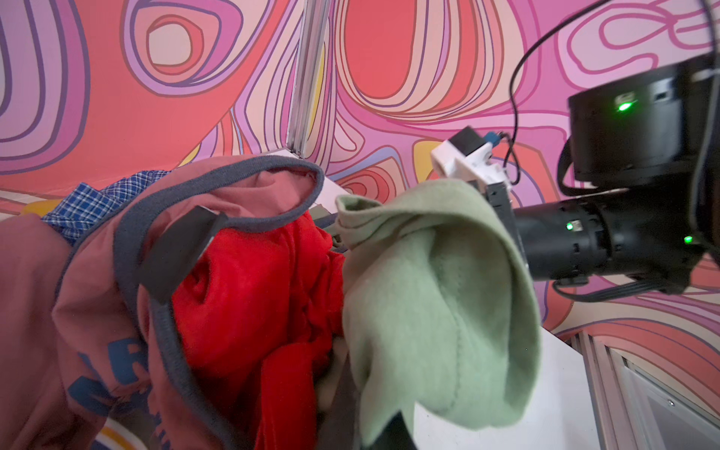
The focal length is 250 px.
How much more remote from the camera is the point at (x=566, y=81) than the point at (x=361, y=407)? 30.0 centimeters
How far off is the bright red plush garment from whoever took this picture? 11.4 centimeters
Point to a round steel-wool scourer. I don't see a round steel-wool scourer.
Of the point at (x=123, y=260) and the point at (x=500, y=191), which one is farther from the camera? The point at (x=500, y=191)
